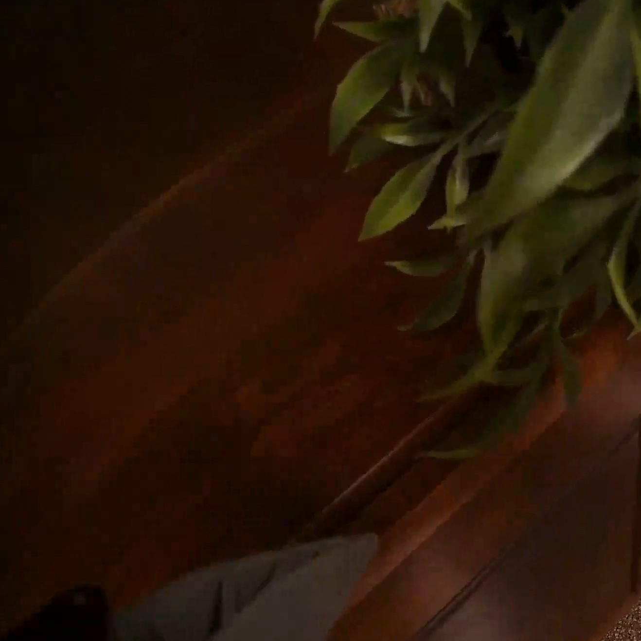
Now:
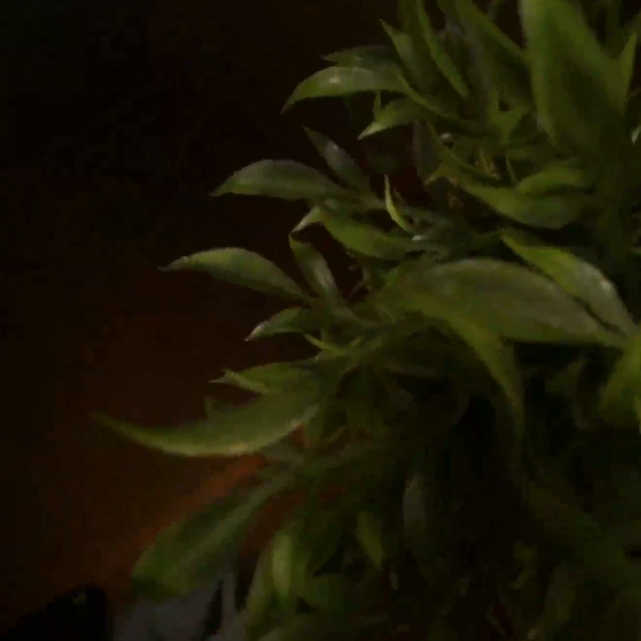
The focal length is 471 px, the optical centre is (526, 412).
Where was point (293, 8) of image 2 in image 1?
out of view
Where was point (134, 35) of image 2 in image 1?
out of view
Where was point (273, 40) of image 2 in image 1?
out of view
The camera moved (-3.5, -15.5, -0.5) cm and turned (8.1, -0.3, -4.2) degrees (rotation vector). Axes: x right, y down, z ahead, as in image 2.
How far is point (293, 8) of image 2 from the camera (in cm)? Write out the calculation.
Same point in image 1: out of view, so can't triangulate
Depth: about 18.0 cm
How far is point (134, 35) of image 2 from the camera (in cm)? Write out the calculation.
Same point in image 1: out of view, so can't triangulate
Depth: about 14.6 cm
